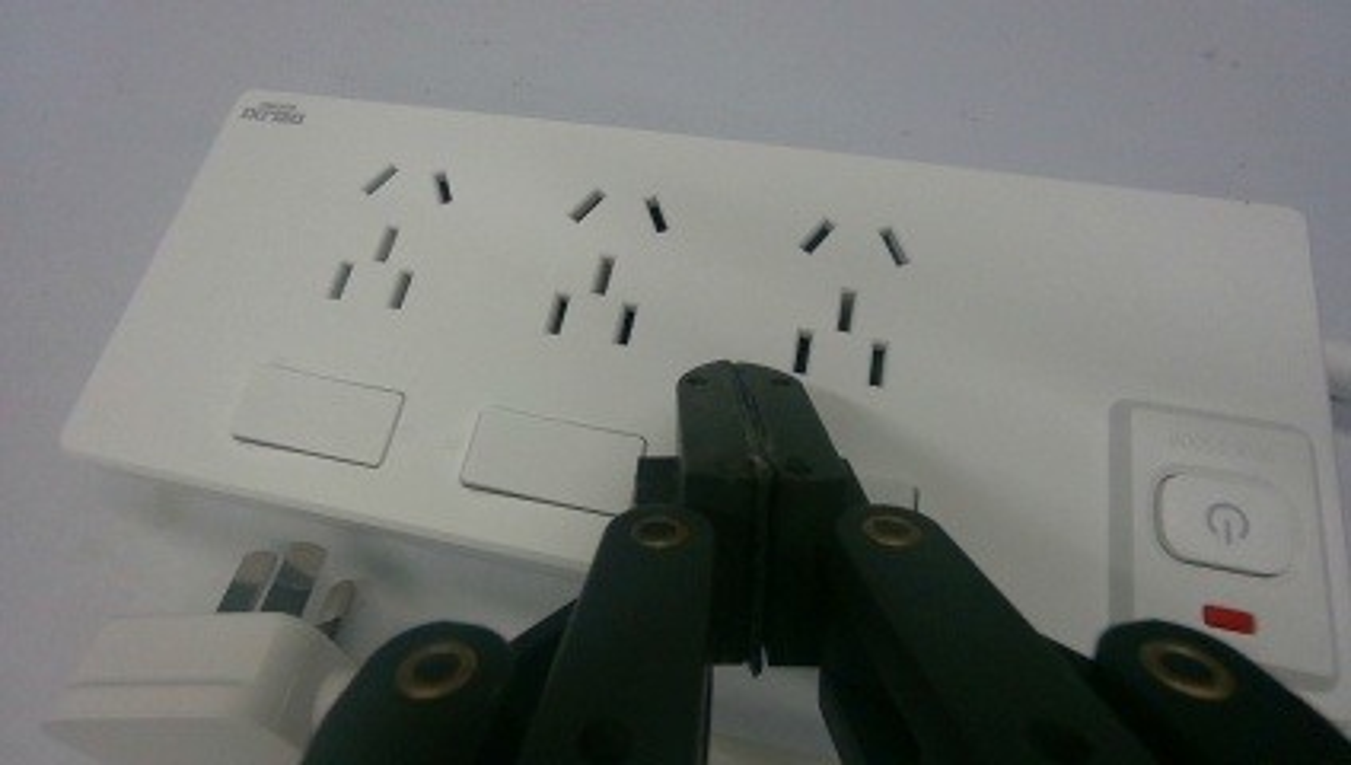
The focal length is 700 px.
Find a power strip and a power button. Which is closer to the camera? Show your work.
Power strip: at (444, 285), depth ≈ 13.0 cm
Power button: at (1225, 517), depth ≈ 10.2 cm
Comparison: 10.2 < 13.0
Answer: power button
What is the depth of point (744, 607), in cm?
8.0
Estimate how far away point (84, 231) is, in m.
0.173
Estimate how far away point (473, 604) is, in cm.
13.3
